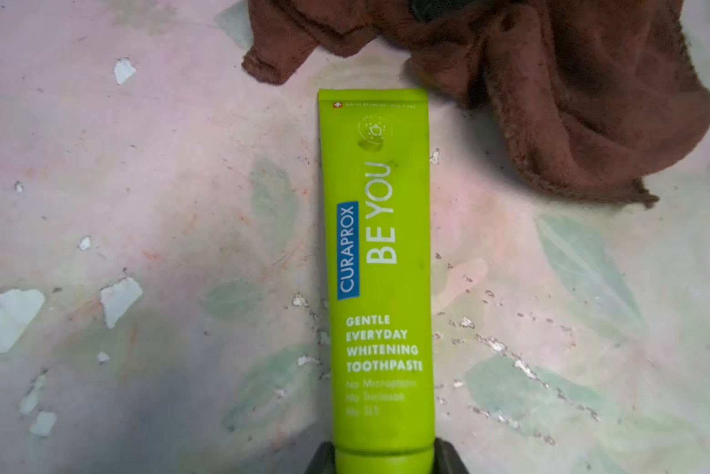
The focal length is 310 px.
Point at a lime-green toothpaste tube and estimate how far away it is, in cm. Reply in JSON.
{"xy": [374, 123], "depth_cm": 10.8}
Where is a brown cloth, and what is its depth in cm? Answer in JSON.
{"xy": [575, 58], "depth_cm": 11.8}
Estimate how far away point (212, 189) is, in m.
0.12
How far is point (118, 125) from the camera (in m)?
0.12
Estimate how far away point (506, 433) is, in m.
0.10
